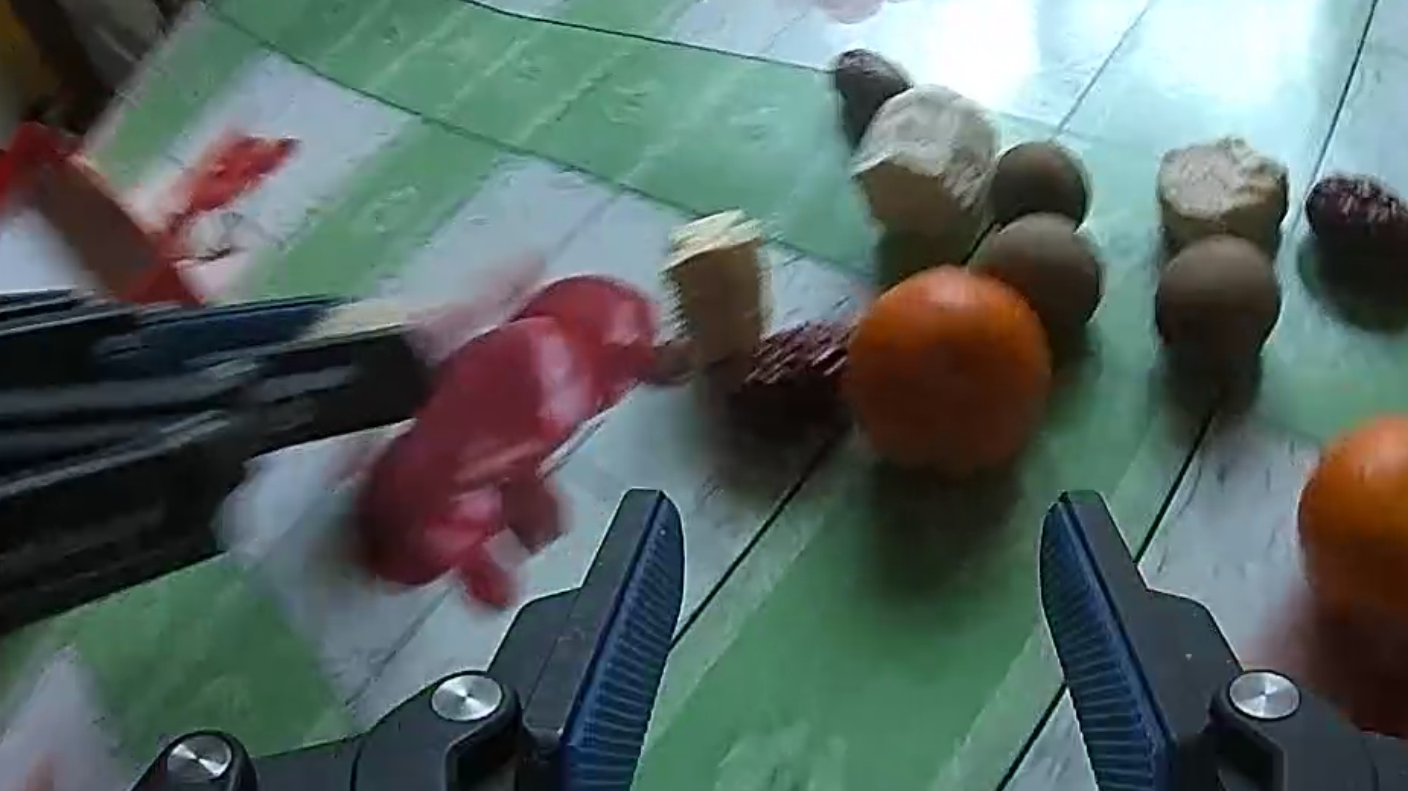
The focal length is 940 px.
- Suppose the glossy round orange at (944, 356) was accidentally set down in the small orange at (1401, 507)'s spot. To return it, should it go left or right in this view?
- left
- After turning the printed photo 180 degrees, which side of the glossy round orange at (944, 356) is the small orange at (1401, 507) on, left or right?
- left
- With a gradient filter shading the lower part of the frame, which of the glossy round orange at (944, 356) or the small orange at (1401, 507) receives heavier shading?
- the small orange
